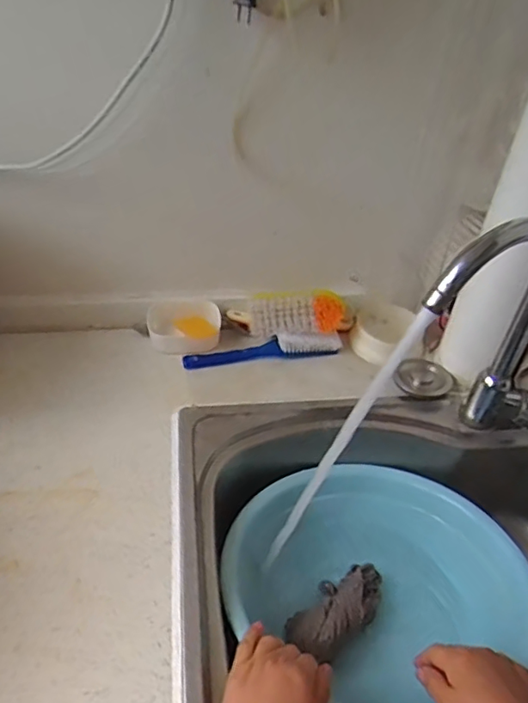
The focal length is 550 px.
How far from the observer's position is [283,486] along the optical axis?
0.72 metres

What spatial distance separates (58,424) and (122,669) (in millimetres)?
313

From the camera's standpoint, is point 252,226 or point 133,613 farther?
point 252,226

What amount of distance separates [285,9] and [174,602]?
0.62 meters

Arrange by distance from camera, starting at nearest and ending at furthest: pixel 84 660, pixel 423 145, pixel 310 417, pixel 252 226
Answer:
pixel 84 660 → pixel 423 145 → pixel 310 417 → pixel 252 226

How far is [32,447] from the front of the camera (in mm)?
670

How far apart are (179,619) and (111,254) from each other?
0.52 metres

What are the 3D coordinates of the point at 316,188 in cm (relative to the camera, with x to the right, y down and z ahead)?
(7.1, -21.9, 74.2)

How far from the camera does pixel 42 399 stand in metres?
0.73

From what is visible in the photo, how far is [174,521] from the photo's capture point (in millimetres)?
605

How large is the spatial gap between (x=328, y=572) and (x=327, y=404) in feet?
0.73

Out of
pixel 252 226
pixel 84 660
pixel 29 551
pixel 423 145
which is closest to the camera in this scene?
pixel 84 660

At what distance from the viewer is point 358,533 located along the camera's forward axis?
75.3 centimetres

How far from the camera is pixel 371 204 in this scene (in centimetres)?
73.2

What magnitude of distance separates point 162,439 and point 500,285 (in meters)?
0.46

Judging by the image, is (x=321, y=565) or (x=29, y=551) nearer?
(x=29, y=551)

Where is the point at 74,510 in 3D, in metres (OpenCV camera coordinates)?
(-0.209, 0.175, 0.608)

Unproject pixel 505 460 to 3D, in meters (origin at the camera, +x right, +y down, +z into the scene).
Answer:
(0.346, 0.156, 0.793)

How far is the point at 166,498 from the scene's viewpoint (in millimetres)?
628

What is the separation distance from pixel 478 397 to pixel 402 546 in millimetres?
226

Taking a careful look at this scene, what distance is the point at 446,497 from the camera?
0.73 meters

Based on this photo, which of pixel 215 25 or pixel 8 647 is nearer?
pixel 8 647

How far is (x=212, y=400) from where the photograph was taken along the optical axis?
0.74 metres
